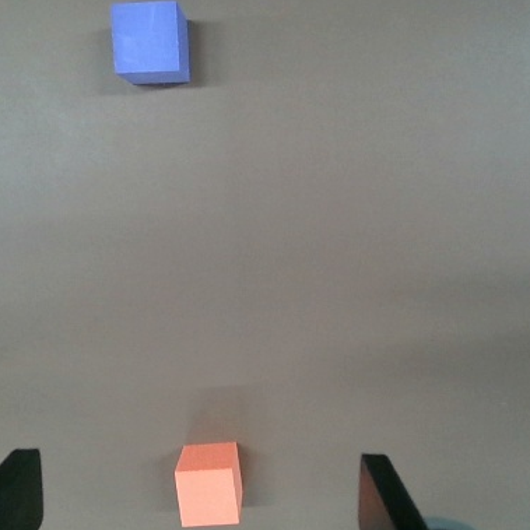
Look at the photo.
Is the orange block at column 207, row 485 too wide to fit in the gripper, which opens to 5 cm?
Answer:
yes
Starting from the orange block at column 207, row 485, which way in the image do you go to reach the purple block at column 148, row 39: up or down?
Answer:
up
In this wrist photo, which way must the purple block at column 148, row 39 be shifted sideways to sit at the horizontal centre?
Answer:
right
